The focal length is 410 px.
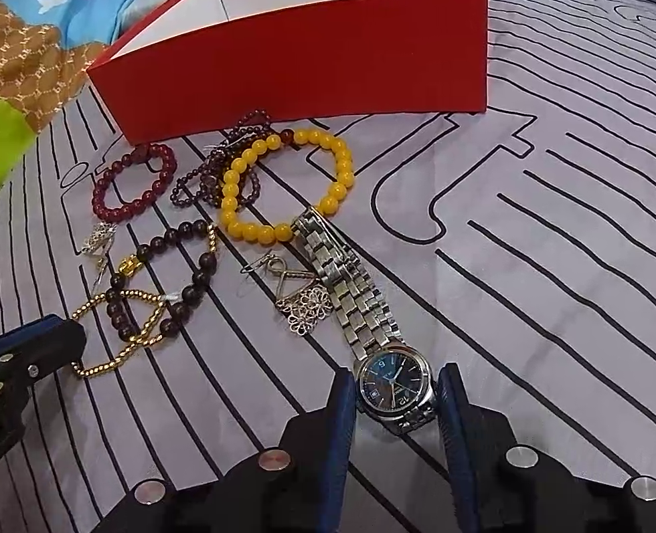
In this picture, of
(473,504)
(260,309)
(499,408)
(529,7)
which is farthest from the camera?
(529,7)

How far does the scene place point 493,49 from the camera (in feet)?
0.724

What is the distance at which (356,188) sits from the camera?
0.586 feet

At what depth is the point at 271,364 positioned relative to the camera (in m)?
0.143

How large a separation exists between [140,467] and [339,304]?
0.325 feet

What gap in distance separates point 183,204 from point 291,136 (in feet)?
0.211

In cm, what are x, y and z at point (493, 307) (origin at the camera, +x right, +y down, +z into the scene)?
(5.6, 1.4, 13.2)

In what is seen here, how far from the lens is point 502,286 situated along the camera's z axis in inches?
5.32

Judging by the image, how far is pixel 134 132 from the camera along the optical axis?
0.244 m

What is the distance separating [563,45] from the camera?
0.693ft

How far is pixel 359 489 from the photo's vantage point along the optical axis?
111 mm

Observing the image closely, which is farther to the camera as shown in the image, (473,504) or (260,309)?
(260,309)

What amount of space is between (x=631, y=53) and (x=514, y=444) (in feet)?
0.896

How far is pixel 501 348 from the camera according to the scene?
0.124 meters

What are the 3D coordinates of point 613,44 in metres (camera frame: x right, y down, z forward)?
(0.188, -0.158, 0.205)

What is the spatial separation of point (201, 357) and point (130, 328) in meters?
0.042

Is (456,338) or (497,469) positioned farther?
(456,338)

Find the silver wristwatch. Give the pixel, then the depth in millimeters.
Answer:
[355, 298], 147 millimeters

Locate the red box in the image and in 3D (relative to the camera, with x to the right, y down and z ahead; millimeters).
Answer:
(314, 57), at (-9, -99, 180)
